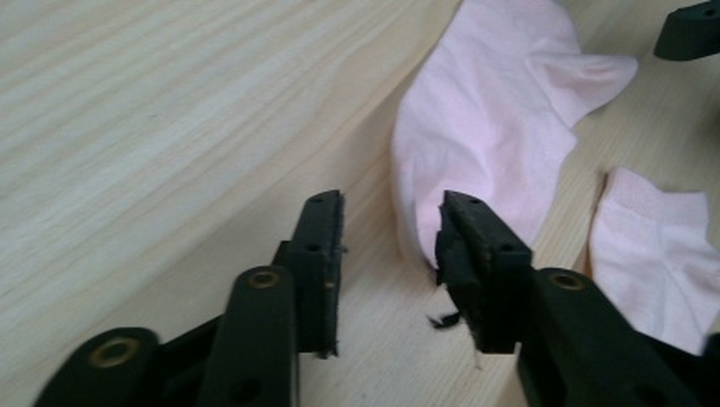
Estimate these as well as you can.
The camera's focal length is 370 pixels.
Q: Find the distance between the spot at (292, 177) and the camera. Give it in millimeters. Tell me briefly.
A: 134 mm or so.
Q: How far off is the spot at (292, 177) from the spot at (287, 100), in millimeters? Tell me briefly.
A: My estimate is 31 mm.
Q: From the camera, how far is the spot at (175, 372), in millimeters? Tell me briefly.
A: 63 mm, roughly.
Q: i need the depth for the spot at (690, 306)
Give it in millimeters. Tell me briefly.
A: Approximately 178 mm.
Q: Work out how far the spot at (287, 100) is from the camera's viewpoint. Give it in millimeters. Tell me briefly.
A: The depth is 141 mm.
